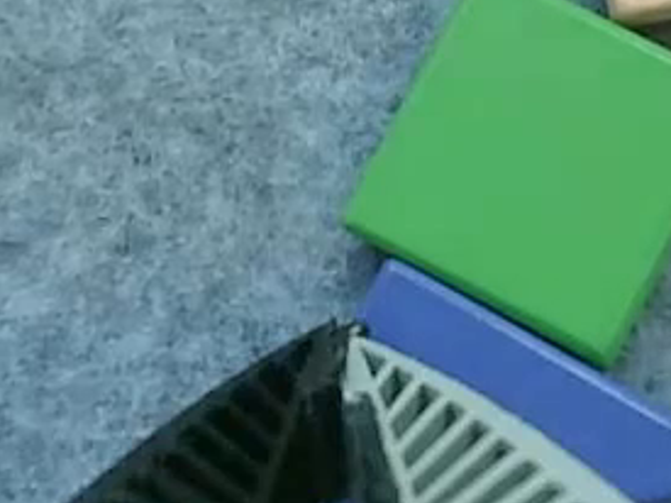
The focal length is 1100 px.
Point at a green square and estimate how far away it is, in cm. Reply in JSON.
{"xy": [542, 164], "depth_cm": 12.5}
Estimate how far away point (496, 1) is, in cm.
12.8
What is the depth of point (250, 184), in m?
0.14
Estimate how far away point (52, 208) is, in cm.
14.3
